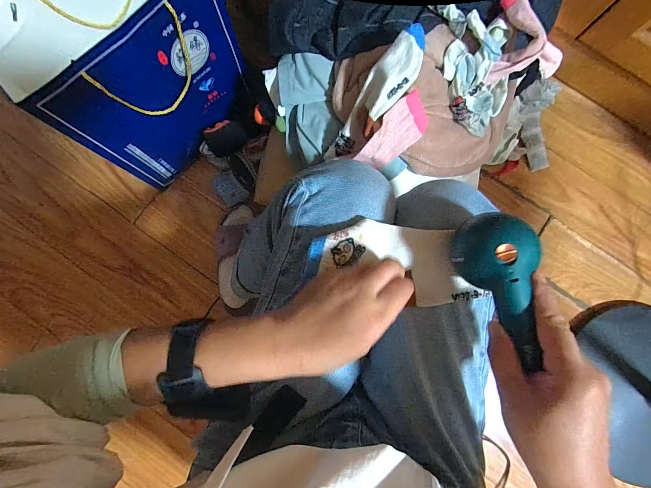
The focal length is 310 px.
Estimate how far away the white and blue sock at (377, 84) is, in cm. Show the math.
Endpoints: (424, 35), (331, 148)
Real size ≈ 20.7 cm
Size in pixels = √((424 − 331)² + (148 − 35)²) = 146 px
Distance from the camera = focal length × real size ÷ size in pixels = 310 × 20.7 ÷ 146 = 44.0 cm
